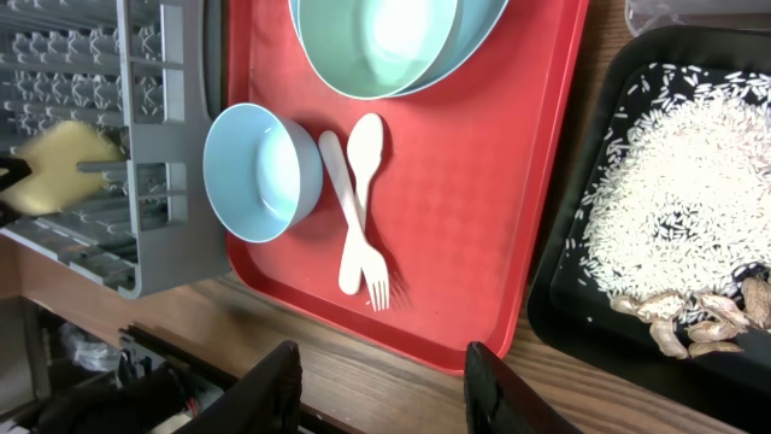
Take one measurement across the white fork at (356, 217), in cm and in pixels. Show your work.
Real span ≈ 16.0 cm
Edge pixels: (327, 132), (387, 308)
Span in pixels = √((387 − 327)² + (308 − 132)²) = 186 px
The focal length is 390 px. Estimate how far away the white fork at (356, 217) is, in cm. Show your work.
Distance from the camera = focal length × real span / span in pixels = 390 × 16.0 / 186 = 33.5 cm
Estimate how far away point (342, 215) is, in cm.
35.0
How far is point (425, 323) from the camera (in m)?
0.328
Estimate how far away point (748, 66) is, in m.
0.199
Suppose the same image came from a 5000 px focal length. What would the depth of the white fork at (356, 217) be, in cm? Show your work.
Distance from the camera = focal length × real span / span in pixels = 5000 × 16.0 / 186 = 430.1 cm
